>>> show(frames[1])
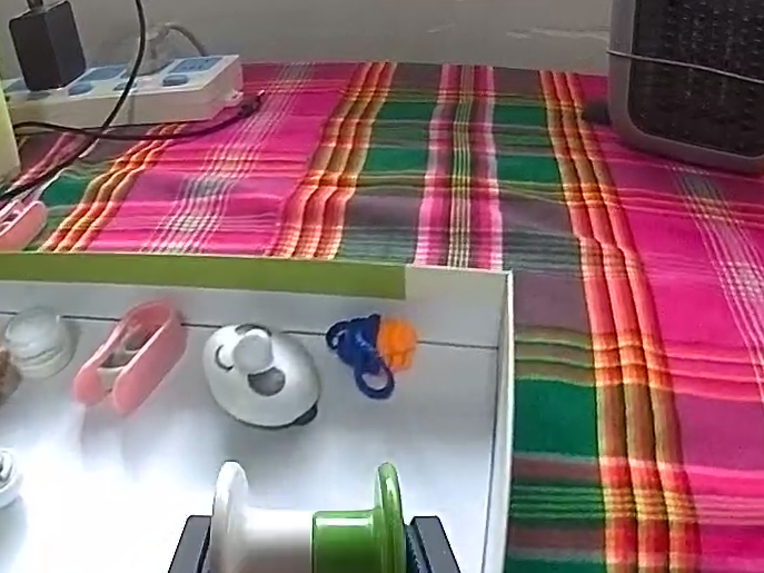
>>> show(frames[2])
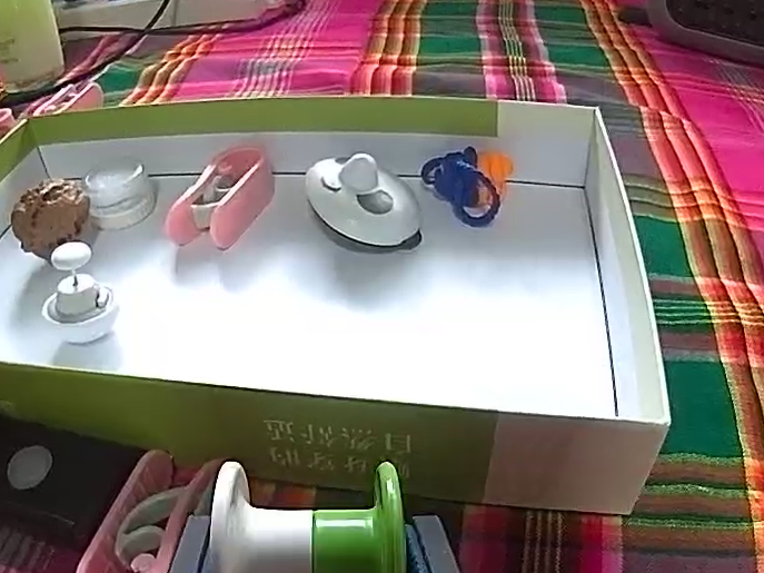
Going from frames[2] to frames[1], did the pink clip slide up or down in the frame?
Down
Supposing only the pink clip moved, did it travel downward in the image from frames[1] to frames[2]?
No
